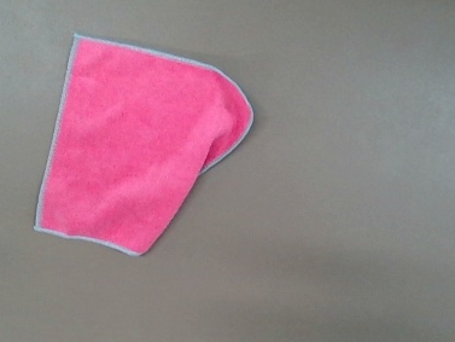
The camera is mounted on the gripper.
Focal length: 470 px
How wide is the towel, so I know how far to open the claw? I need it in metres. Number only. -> 0.186
